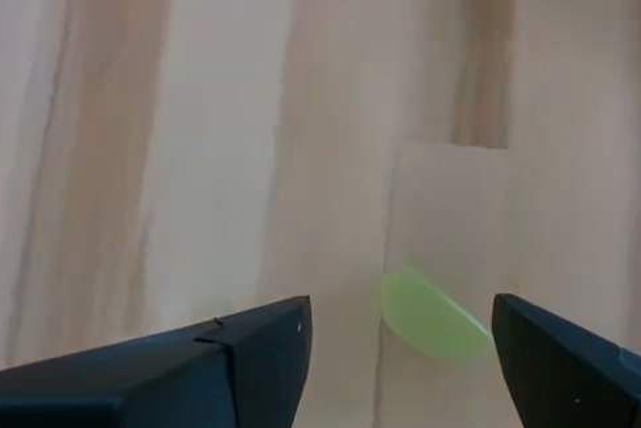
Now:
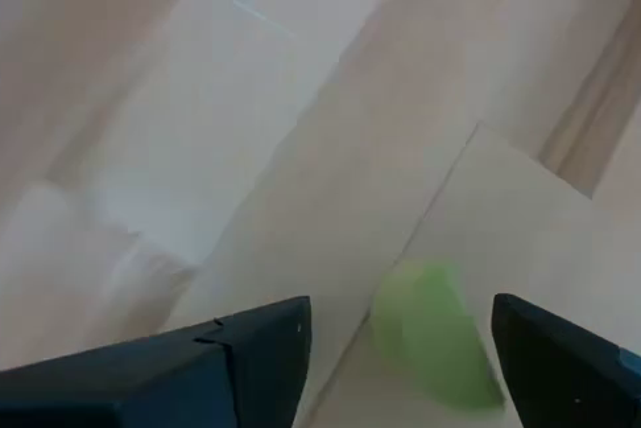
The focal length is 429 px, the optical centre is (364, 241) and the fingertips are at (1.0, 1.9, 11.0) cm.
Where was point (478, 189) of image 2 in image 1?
[419, 189]
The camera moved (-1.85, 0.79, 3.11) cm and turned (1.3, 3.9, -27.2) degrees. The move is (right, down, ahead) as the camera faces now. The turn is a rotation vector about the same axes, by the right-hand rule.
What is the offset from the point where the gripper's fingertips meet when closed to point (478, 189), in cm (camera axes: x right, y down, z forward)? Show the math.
In image 1: (419, 189)
Lens distortion: small
With the camera's turn undone = (419, 189) rotated by (-1.3, -3.9, 27.2) degrees = (406, 223)
Parallax in x = 406 − 478 = -72 px
Pixels from centre = 406 − 364 = 42 px
Depth = (focal length × move right − pixels from centre × move ahead) / parallax = (429 × (-1.85) − 42 × 3.11) / (-72) = (-793.65 − 130.62) / (-72) = -924.27 / (-72) = 12.8 cm
Right of the camera = (x − centre x) × depth / focal length = (478 − 364) × 12.8 / 429 = 3.4 cm
Down from the camera = (y − centre y) × depth / focal length = (189 − 241) × 12.8 / 429 = -1.6 cm
Offset = (right, down, depth) − fingertips = (3.4, -1.6, 12.8) − (1.0, 1.9, 11.0) = (2.4, -3.5, 1.8) cm
Would the fingertips close on that exact spot? no
